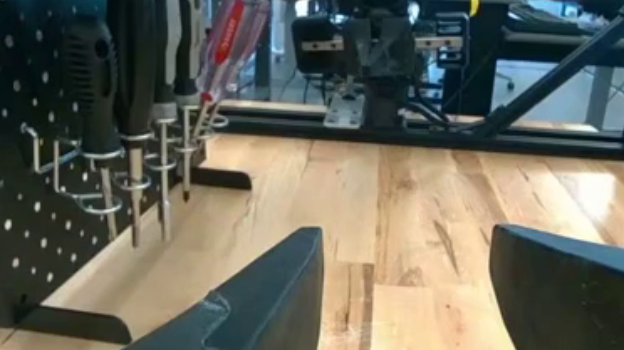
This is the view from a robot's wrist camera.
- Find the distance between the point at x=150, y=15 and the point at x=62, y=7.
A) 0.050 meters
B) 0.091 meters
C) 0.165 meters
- A
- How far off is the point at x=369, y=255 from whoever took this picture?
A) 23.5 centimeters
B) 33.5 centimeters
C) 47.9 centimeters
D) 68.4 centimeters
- C
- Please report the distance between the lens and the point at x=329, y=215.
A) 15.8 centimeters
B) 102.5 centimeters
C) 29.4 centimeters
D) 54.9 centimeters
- D
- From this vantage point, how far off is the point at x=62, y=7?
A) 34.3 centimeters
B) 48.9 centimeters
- A
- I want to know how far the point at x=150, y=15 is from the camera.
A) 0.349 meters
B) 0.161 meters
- A
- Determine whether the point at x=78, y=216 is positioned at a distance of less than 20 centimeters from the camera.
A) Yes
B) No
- B
